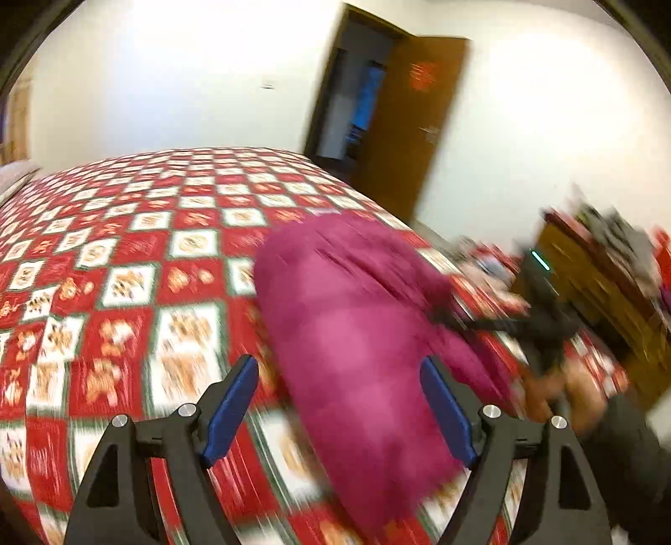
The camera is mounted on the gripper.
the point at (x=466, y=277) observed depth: 51.3 centimetres
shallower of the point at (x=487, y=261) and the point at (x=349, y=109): The point at (x=487, y=261)
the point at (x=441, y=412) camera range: 8.8 centimetres
